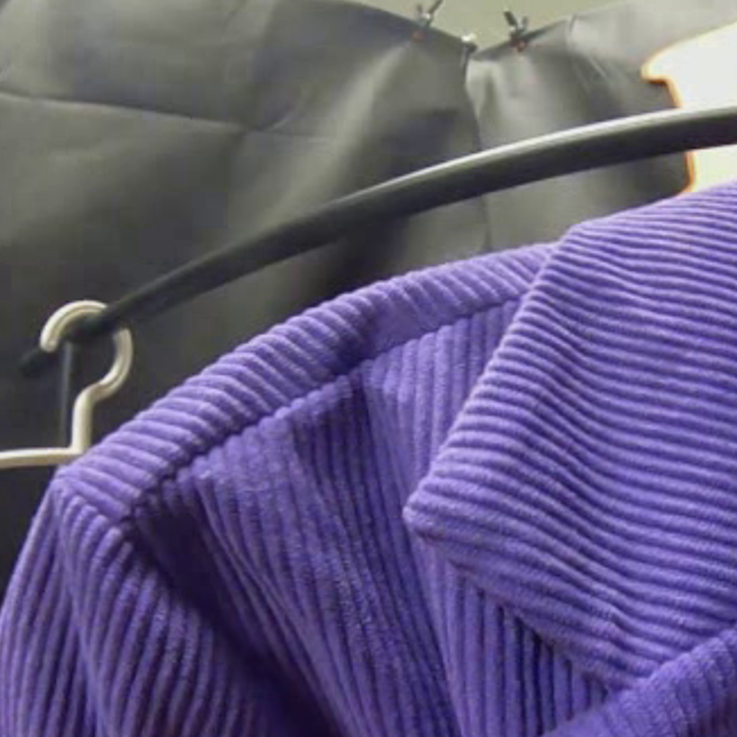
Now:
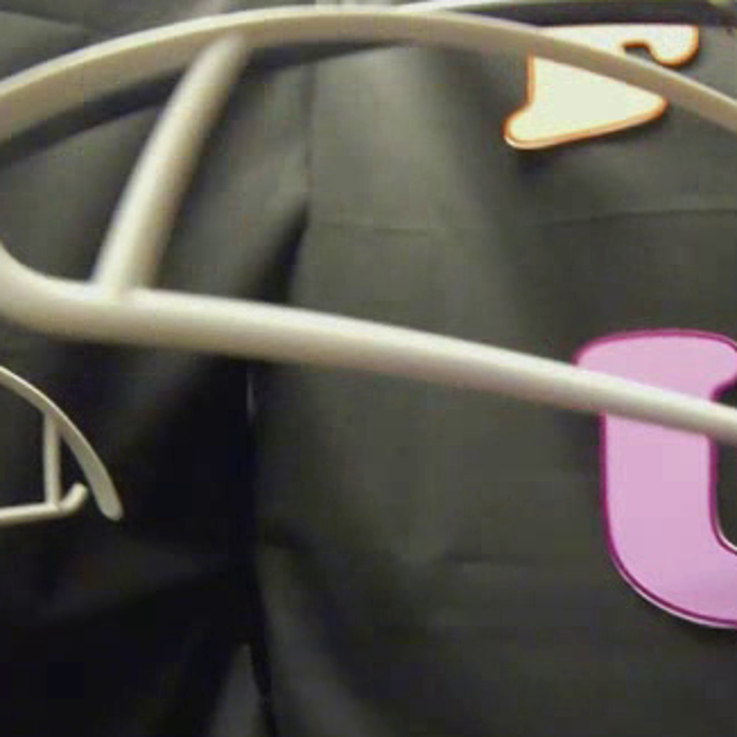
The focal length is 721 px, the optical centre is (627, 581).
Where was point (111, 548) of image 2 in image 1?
hidden
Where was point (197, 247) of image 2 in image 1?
hidden
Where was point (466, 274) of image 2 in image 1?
hidden
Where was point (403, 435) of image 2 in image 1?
hidden
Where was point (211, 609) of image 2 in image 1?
hidden
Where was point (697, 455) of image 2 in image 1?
out of view
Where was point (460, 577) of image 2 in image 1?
hidden
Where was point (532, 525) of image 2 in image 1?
hidden
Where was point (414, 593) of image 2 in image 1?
hidden
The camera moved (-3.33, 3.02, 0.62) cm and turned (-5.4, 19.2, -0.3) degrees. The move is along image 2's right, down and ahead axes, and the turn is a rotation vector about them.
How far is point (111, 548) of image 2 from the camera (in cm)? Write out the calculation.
Match in image 1: hidden, so can't triangulate
Depth ≈ 46.5 cm
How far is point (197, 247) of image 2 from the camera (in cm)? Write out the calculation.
Match in image 1: hidden, so can't triangulate
Depth ≈ 50.7 cm
